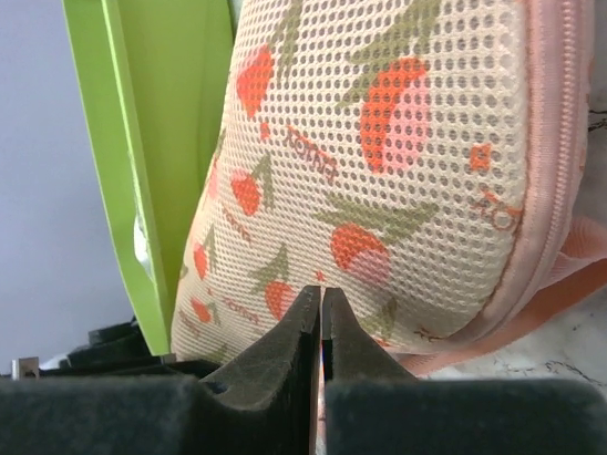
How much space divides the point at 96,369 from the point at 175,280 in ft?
0.25

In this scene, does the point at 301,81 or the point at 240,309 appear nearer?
the point at 301,81

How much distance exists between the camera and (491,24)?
0.09 meters

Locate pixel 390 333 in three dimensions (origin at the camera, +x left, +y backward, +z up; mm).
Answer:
(-27, -147, -33)

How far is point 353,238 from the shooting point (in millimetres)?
145

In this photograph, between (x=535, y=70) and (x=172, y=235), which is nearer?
(x=535, y=70)

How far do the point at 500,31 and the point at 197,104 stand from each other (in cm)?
25.3

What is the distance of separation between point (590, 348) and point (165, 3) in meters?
0.28

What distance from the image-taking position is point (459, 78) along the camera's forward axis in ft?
0.33

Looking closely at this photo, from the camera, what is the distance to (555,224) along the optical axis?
0.306 ft

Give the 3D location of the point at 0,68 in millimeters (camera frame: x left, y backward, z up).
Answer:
(388, -650, 205)

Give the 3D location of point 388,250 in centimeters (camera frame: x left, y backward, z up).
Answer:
(-2.4, -13.5, -0.7)

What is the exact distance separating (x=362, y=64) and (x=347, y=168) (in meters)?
0.03

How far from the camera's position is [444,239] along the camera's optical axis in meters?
0.12

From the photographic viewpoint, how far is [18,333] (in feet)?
2.50

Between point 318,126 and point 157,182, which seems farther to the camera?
point 157,182

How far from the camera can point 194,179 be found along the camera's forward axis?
0.32 meters

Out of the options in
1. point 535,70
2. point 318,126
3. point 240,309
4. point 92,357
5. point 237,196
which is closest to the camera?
point 535,70

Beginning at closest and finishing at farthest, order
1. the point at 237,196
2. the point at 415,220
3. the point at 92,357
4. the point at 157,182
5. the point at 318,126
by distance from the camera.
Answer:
the point at 415,220 < the point at 318,126 < the point at 237,196 < the point at 157,182 < the point at 92,357

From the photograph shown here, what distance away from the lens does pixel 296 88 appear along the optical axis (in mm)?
147

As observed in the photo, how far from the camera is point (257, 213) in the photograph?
186 millimetres

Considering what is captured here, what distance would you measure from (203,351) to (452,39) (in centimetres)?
23.7

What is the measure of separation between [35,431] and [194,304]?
0.24m
